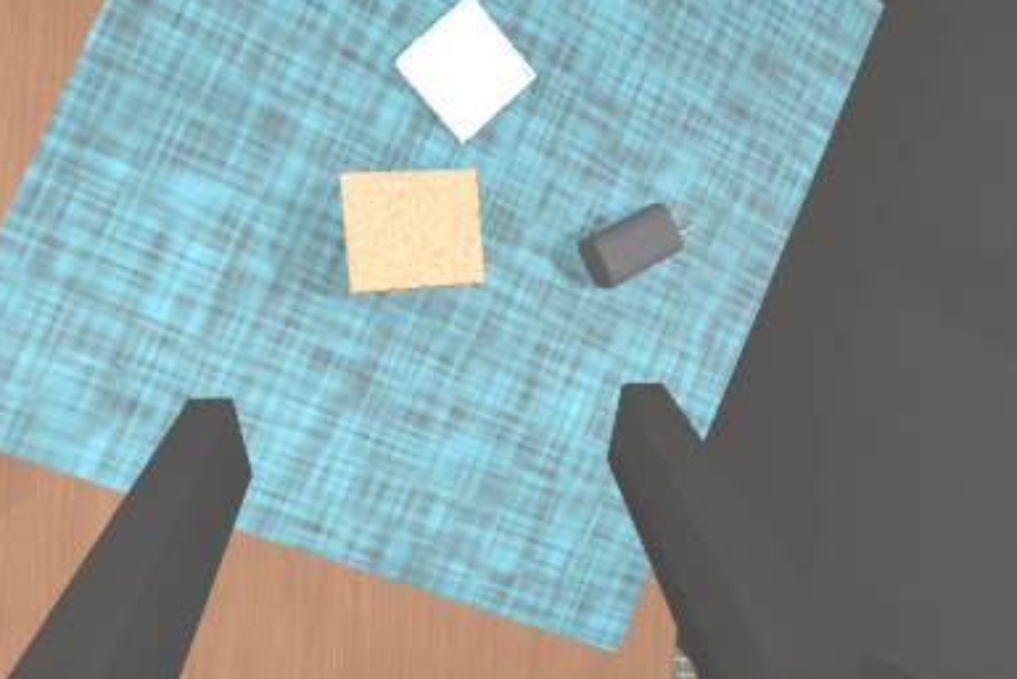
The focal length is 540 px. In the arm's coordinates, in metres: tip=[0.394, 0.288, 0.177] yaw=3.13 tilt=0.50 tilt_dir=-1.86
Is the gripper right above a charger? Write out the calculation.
Charger: pixel (632, 244)
Spot straight below the gripper: (379, 352)
Error right in the picture ≈ 0.137 m
Error up in the picture ≈ 0.055 m
Picture right, in the arm's axes = (cos(yaw), sin(yaw)) = (cos(3.13), sin(3.13)) = (-1.000, 0.012)
Picture up, in the arm's axes = (-sin(yaw), cos(yaw)) = (-0.012, -1.000)
Move = error right × picture right + error up × picture up = 0.137 × (-1.000, 0.012) + 0.055 × (-0.012, -1.000) = (-0.138, -0.053) m
Goal = tip + move = (0.394, 0.288) + (-0.138, -0.053) = (0.256, 0.235) m
Distance to move = √((-0.138)² + (-0.053)²) = 0.148 m
Lined up (within 0.02 m)? 0.148 ≥ 0.02, so no
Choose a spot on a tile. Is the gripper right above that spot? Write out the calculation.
Tile: pixel (466, 70)
Spot straight below the gripper: (379, 352)
Error right in the picture ≈ 0.051 m
Error up in the picture ≈ 0.150 m
Picture right, in the arm's axes = (cos(yaw), sin(yaw)) = (cos(3.13), sin(3.13)) = (-1.000, 0.012)
Picture up, in the arm's axes = (-sin(yaw), cos(yaw)) = (-0.012, -1.000)
Move = error right × picture right + error up × picture up = 0.051 × (-1.000, 0.012) + 0.150 × (-0.012, -1.000) = (-0.053, -0.149) m
Goal = tip + move = (0.394, 0.288) + (-0.053, -0.149) = (0.341, 0.139) m
Distance to move = √((-0.053)² + (-0.149)²) = 0.158 m
Lined up (within 0.02 m)? 0.158 ≥ 0.02, so no
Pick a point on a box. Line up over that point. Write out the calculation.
Box: pixel (410, 228)
Spot straight below the gripper: (379, 352)
Error right in the picture ≈ 0.014 m
Error up in the picture ≈ 0.060 m
Picture right, in the arm's axes = (cos(yaw), sin(yaw)) = (cos(3.13), sin(3.13)) = (-1.000, 0.012)
Picture up, in the arm's axes = (-sin(yaw), cos(yaw)) = (-0.012, -1.000)
Move = error right × picture right + error up × picture up = 0.014 × (-1.000, 0.012) + 0.060 × (-0.012, -1.000) = (-0.015, -0.060) m
Goal = tip + move = (0.394, 0.288) + (-0.015, -0.060) = (0.379, 0.228) m
Distance to move = √((-0.015)² + (-0.060)²) = 0.062 m
Lined up to begin with (within 0.02 m)? 0.062 ≥ 0.02, so no
